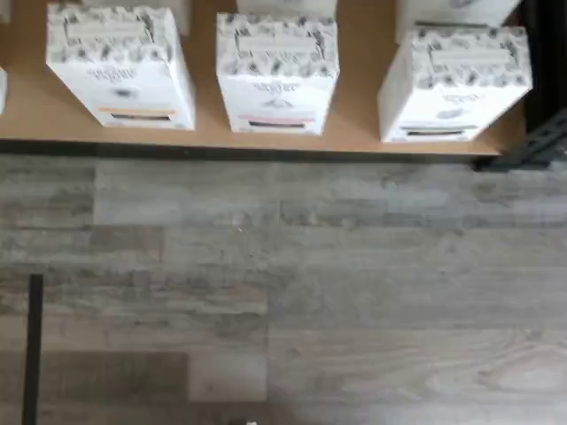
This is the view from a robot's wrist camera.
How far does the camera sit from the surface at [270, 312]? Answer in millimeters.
Around 741 millimeters.
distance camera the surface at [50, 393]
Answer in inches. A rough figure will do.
Estimated at 28 inches.
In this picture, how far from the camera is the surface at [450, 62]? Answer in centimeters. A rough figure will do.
54 centimeters, roughly.
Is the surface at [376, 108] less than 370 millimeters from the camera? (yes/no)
no
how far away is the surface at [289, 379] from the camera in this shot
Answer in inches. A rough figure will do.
I'd estimate 29 inches.
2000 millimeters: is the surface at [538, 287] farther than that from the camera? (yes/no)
no
